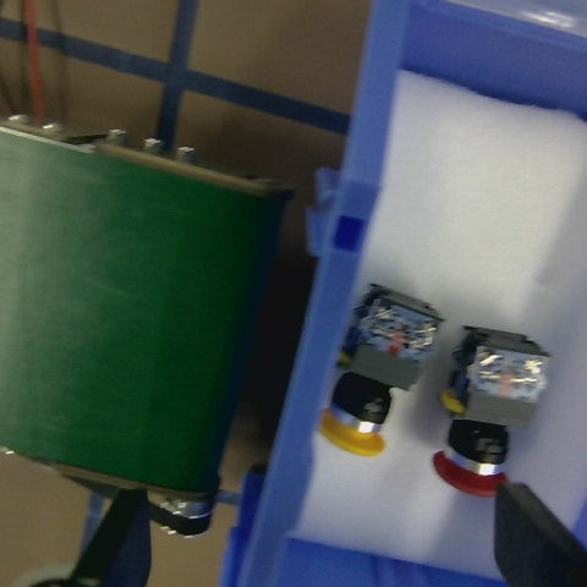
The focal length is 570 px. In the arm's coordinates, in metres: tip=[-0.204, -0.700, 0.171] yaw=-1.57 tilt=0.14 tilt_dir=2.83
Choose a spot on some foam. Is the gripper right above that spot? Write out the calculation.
Foam: pixel (520, 219)
Where the gripper would land: (315, 441)
Gap right in the picture ≈ 0.103 m
Gap up in the picture ≈ 0.061 m
Picture right, in the arm's axes = (cos(yaw), sin(yaw)) = (cos(-1.57), sin(-1.57)) = (0.001, -1.000)
Picture up, in the arm's axes = (-sin(yaw), cos(yaw)) = (1.000, 0.001)
Move = gap right · picture right + gap up · picture up = 0.103 · (0.001, -1.000) + 0.061 · (1.000, 0.001) = (0.061, -0.103) m
New position = tip + move = (-0.204, -0.700) + (0.061, -0.103) = (-0.143, -0.803) m
Length of the move = √(0.061² + (-0.103)²) = 0.120 m
Lined up (within 0.02 m)? 0.120 ≥ 0.02, so no
